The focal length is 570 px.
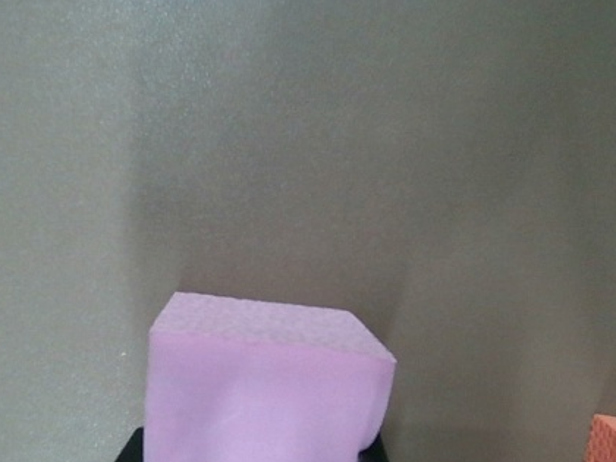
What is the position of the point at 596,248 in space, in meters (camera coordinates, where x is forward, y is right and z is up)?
(0.200, 0.100, -0.006)

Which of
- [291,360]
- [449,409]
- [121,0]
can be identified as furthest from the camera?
[449,409]

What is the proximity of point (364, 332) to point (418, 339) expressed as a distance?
0.044 metres

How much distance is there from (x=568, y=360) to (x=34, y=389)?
186 millimetres

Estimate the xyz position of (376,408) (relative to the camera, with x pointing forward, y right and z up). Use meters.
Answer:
(0.134, 0.016, -0.043)

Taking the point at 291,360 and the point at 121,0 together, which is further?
the point at 121,0

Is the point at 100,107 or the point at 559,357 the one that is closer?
the point at 100,107

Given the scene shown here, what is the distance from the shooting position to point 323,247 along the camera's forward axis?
0.191 metres

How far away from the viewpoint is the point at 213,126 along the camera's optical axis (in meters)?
0.184

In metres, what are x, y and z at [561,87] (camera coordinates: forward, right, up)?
(0.195, 0.085, 0.048)

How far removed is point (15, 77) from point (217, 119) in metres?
0.064

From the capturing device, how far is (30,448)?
186mm

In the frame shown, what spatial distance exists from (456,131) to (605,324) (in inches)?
3.45

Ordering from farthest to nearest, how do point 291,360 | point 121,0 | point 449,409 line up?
point 449,409
point 121,0
point 291,360

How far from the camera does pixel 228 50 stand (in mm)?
183

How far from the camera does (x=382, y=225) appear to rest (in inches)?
7.56

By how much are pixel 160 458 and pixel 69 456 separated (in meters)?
0.081

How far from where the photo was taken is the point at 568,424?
20.5 cm

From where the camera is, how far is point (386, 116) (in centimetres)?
19.0

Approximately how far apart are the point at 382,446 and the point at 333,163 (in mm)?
90

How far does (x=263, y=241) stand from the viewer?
7.43 inches

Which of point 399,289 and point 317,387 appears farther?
point 399,289

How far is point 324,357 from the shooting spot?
0.429 ft
